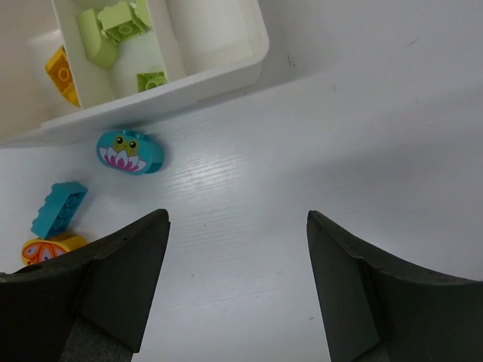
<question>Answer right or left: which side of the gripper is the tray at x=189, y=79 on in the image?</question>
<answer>left</answer>
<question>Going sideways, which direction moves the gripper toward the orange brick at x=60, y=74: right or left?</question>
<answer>left</answer>
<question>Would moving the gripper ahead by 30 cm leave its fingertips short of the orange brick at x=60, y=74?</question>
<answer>No</answer>
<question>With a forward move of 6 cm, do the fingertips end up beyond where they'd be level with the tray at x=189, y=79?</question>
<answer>No</answer>
